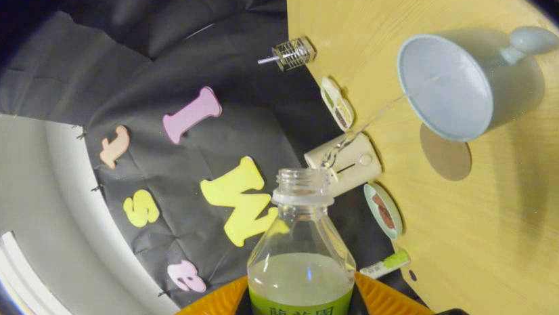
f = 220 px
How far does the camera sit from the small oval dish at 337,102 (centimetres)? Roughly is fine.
56

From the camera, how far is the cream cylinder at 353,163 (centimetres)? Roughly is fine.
50

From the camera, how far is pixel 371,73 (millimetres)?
335

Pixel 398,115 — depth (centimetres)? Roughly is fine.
32

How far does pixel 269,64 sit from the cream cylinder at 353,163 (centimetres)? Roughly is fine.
55

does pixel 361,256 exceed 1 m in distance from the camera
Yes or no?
no

